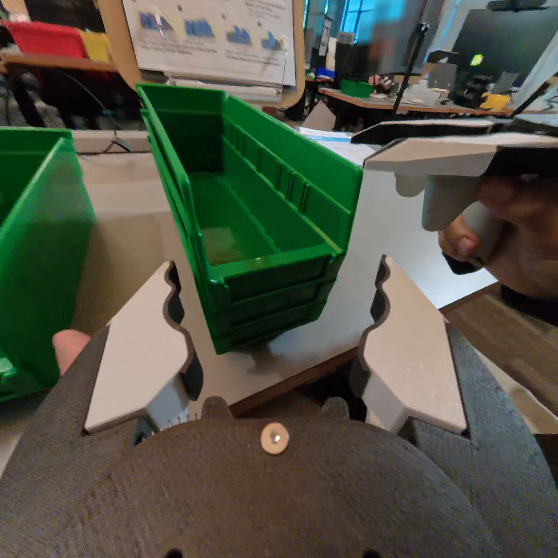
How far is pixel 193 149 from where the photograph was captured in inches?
13.02

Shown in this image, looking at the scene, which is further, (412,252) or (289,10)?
(289,10)

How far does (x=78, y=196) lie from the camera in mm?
280

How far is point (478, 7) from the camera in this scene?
465.5cm

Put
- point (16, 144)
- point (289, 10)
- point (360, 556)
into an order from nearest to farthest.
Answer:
point (360, 556) < point (16, 144) < point (289, 10)

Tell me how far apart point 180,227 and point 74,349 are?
9.7 cm

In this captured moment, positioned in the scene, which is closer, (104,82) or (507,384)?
(507,384)

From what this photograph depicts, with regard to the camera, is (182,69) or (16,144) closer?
(16,144)

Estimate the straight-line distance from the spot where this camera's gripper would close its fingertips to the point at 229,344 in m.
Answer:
0.08

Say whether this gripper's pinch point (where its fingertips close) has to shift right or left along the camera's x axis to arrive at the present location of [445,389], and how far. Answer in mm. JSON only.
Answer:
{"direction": "right", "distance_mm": 46}

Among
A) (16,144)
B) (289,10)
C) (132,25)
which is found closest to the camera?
(16,144)

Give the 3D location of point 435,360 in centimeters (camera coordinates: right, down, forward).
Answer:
(4.8, 2.5, 7.2)

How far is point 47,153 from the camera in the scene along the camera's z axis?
0.28m

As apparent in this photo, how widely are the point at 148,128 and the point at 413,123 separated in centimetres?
23.7

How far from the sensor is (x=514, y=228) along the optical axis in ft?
0.59

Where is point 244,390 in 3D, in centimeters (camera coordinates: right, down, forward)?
(-2.8, 9.0, 18.9)

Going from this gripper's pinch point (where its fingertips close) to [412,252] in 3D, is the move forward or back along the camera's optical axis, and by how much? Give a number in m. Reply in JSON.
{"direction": "forward", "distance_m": 0.211}

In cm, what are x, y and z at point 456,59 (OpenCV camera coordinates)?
(359.1, -445.0, 473.8)

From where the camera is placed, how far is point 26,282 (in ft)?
0.51

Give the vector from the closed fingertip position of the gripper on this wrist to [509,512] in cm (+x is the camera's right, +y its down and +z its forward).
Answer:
(4.3, 5.8, -10.9)

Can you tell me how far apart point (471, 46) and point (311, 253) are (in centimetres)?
721.2

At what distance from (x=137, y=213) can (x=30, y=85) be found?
197.9 centimetres

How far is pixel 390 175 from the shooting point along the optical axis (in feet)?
2.00

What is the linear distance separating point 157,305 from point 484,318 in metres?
1.68

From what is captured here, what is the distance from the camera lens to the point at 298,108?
4353mm

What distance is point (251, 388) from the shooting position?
19.2 cm

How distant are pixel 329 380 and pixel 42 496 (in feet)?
0.71
